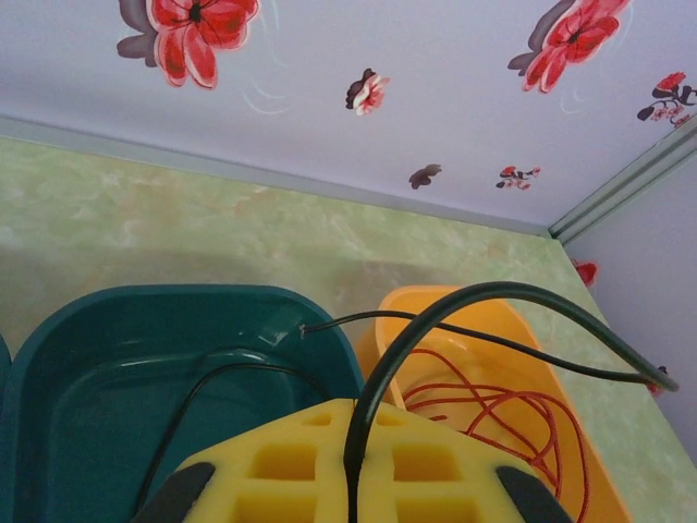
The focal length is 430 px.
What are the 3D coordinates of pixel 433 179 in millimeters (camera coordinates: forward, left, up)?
(514, -103, 98)

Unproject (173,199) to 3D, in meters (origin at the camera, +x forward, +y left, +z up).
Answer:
(0.335, 0.137, 0.048)

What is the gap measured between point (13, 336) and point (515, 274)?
1.595 ft

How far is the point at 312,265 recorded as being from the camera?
1.204ft

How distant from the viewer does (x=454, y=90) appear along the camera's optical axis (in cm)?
41.4

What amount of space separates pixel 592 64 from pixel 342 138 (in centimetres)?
26.5

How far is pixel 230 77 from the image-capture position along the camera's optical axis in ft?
1.131

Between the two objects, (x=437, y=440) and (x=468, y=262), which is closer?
(x=437, y=440)

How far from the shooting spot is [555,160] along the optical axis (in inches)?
21.47

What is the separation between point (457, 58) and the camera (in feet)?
1.258

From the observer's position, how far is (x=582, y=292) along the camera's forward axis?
0.582 metres

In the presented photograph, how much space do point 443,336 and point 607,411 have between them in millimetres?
228

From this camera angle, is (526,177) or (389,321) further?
(526,177)

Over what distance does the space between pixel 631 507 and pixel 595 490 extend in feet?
0.447

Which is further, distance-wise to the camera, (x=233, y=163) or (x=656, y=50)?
(x=656, y=50)

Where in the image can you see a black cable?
(479,295)

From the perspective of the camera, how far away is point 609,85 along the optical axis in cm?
45.8

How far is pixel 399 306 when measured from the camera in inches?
12.24
